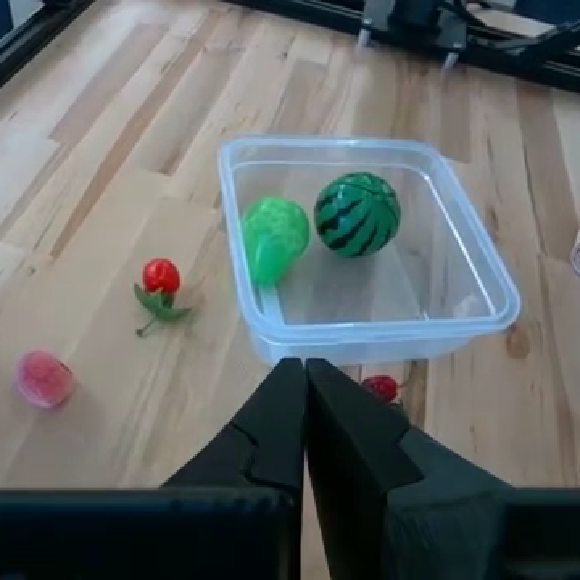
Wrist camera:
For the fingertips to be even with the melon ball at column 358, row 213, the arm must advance 26 cm.
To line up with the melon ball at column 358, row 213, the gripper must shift right.
